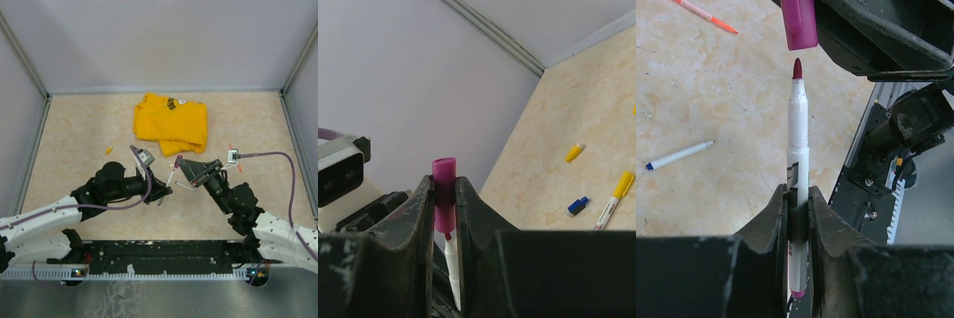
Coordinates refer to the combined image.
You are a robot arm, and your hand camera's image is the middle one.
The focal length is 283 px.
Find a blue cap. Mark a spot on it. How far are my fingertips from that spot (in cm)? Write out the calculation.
Where the fingertips would meet: at (447, 186), depth ≈ 14.9 cm
Blue cap: at (578, 204), depth ≈ 42.9 cm
Ahead = object depth - fingertip depth = 42.9 - 14.9 = 28.0 cm
Right of the fingertips ≈ 19.2 cm
Down from the fingertips ≈ 6.7 cm
Total distance = √(ahead² + right² + down²) = √(28.0² + 19.2² + 6.7²) = 34.6 cm
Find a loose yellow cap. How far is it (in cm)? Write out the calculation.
Position in the image: (575, 152)
Edges: (565, 161), (581, 145)
Span in pixels = √((581 - 565)² + (161 - 145)²) = 23 px
Actual span ≈ 4.1 cm
Depth = focal length · actual span / span in pixels = 283 · 4.1 / 23 = 50.4 cm
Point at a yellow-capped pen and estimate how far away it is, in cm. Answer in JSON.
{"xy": [624, 184], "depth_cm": 38.1}
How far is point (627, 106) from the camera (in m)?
0.473
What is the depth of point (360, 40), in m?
0.778
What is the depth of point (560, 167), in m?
0.540
